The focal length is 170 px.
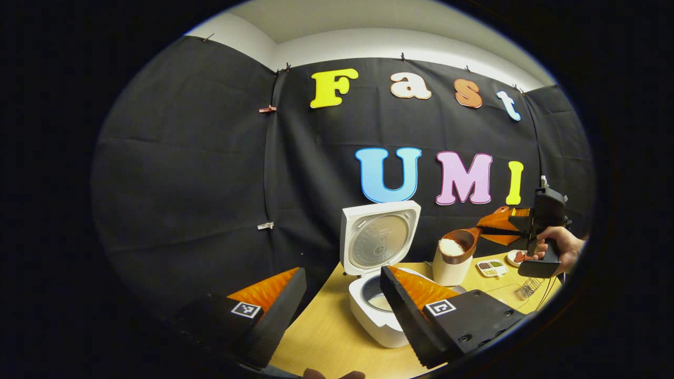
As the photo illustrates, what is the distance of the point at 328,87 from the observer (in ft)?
2.694

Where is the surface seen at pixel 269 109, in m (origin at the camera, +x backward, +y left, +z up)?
(-0.854, 0.406, 0.550)

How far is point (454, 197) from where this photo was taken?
0.714 meters

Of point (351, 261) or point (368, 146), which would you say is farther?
point (368, 146)

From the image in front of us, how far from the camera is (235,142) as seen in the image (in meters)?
0.685

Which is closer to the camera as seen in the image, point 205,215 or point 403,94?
point 205,215

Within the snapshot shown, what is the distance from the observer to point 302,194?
890mm

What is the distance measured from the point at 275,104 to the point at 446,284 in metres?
1.371

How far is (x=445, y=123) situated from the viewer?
0.703 metres

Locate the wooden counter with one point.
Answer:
[327, 337]

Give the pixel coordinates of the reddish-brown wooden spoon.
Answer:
[458, 247]

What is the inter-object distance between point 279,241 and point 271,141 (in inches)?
25.83

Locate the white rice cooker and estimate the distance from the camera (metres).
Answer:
[377,315], 0.280 metres

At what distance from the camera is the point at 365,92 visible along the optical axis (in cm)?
78.3

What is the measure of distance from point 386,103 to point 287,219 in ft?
2.956

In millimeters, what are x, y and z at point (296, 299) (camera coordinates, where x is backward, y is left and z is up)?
(-107, 33, -101)

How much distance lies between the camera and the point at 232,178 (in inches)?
26.75

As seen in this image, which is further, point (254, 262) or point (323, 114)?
point (323, 114)

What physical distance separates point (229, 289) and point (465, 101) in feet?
5.574

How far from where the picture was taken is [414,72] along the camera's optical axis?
706mm
